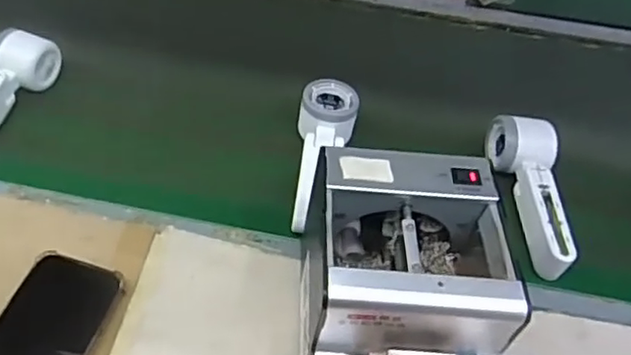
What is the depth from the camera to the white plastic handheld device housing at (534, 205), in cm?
57.0
